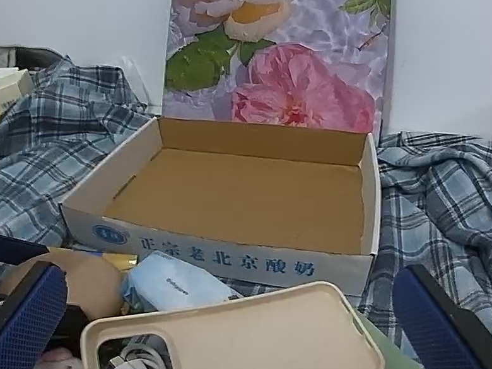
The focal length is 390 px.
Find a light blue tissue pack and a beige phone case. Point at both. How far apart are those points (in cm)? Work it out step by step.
Light blue tissue pack: pixel (163, 282), depth: about 21.4 cm
Beige phone case: pixel (253, 362), depth: about 17.5 cm
Offset across the image: about 5.9 cm
Depth offset = 21.4 - 17.5 = 3.9 cm
Total distance = sqrt(offset across the image^2 + depth offset^2) = sqrt(5.9^2 + 3.9^2) = 7.1 cm
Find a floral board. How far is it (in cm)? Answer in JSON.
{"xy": [282, 4], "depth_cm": 44.7}
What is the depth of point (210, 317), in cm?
19.7
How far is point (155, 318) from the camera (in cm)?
18.9
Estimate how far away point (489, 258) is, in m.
0.23
